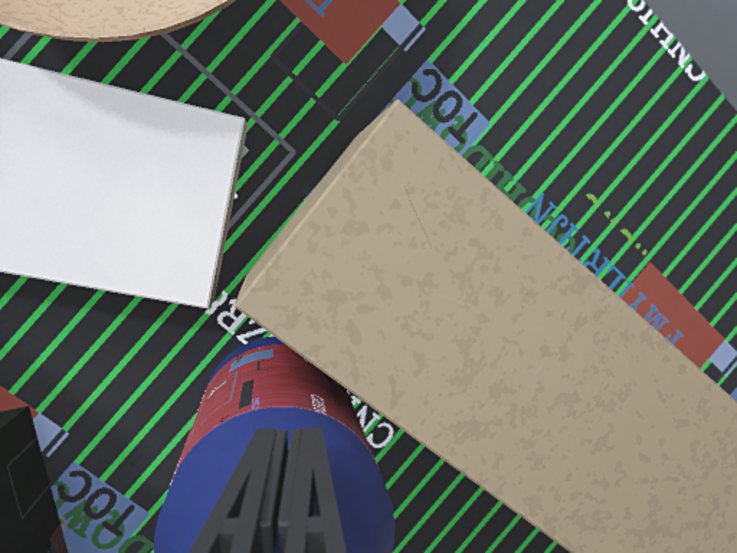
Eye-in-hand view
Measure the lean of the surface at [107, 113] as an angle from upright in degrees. 90
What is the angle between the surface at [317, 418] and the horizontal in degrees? 90
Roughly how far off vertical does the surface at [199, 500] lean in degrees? 30
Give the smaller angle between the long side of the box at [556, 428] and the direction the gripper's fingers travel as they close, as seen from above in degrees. 39
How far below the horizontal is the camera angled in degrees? 78
